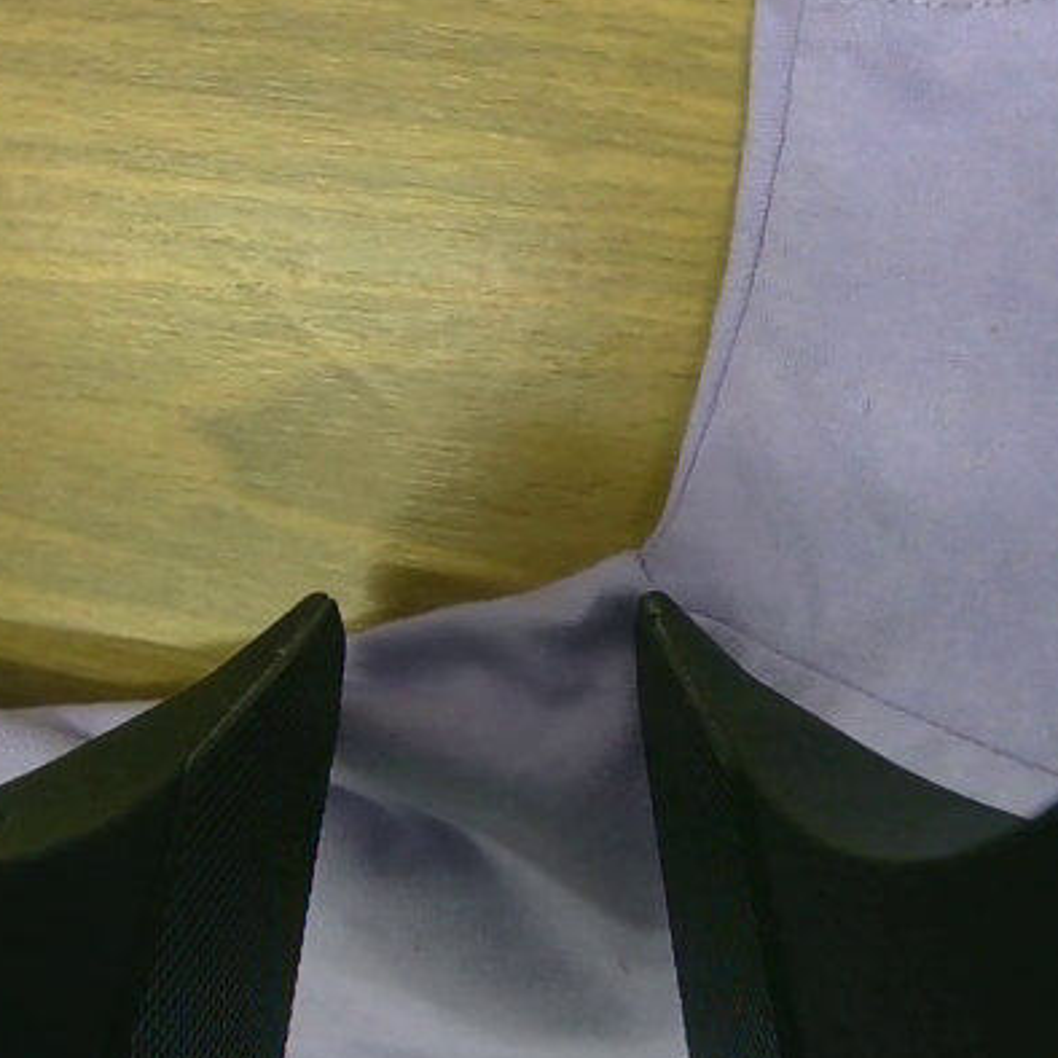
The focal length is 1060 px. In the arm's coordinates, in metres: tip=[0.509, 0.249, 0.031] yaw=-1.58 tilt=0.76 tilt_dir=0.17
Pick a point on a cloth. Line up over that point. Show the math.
Cloth: pixel (1021, 506)
Spot straight below the gripper: (495, 601)
Error right in the image ~ 0.075 m
Error up in the image ~ 0.016 m
Image right, in the arm's axes = (cos(yaw), sin(yaw)) = (cos(-1.58), sin(-1.58)) = (-0.009, -1.000)
Image up, in the arm's axes = (-sin(yaw), cos(yaw)) = (1.000, -0.009)
Move = error right * image right + error up * image up = 0.075 * (-0.009, -1.000) + 0.016 * (1.000, -0.009) = (0.015, -0.075) m
Target = tip + move = (0.509, 0.249) + (0.015, -0.075) = (0.524, 0.174) m
Distance to move = sqrt(0.015**2 + (-0.075)**2) = 0.076 m
Lined up before moving (within 0.02 m)? 0.076 >= 0.02, so no
